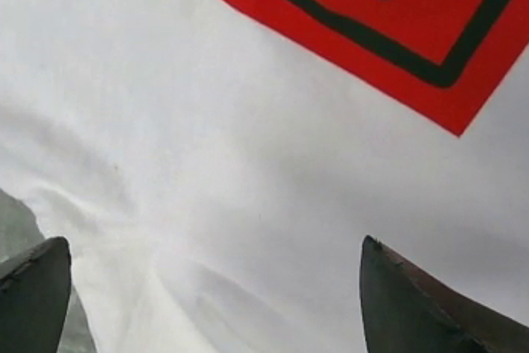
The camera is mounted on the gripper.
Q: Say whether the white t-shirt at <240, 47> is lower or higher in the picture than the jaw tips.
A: Higher.
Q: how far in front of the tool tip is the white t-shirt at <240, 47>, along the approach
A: 8.7 centimetres.
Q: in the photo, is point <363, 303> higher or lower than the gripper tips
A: Lower.
